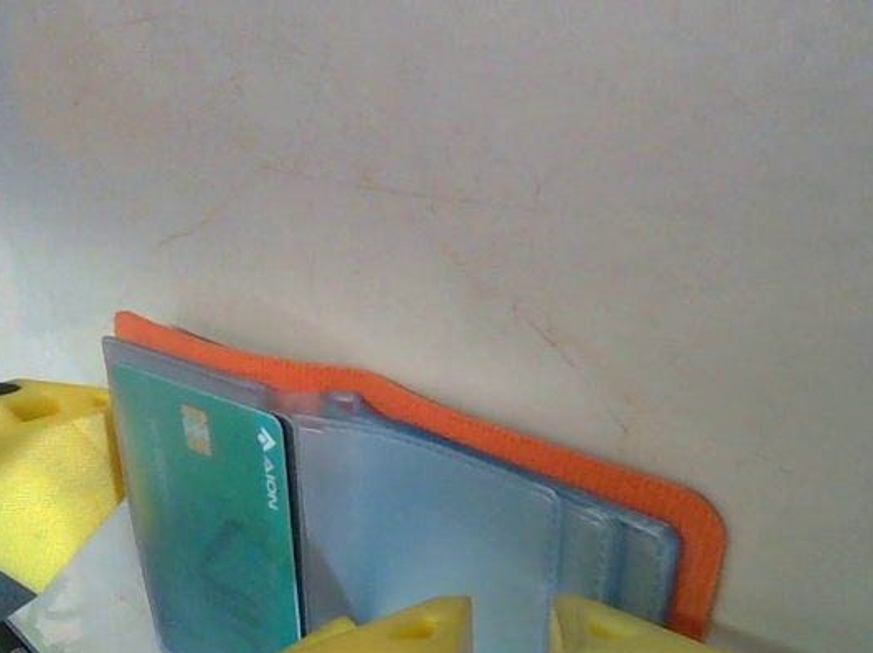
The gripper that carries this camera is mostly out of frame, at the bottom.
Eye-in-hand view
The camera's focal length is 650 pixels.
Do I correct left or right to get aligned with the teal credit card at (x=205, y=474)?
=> Should be left.
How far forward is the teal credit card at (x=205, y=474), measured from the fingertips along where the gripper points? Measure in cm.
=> Looks like 5.2cm.
